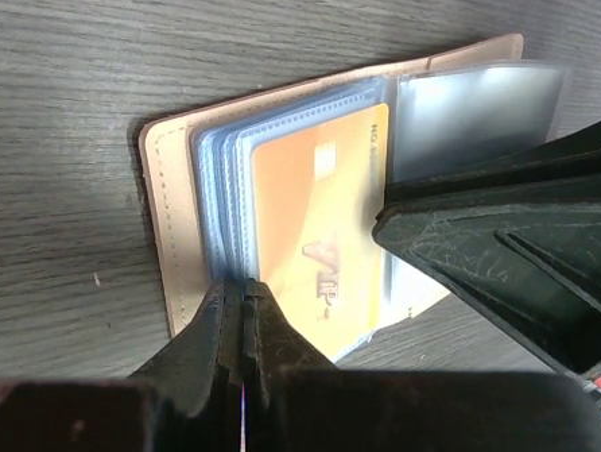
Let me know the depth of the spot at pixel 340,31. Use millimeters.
157mm

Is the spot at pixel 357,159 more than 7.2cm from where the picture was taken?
yes

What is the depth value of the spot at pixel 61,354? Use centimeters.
13cm

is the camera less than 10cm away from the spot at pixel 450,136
no

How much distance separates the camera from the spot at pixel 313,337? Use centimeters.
17cm

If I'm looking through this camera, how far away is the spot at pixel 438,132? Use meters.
0.18m

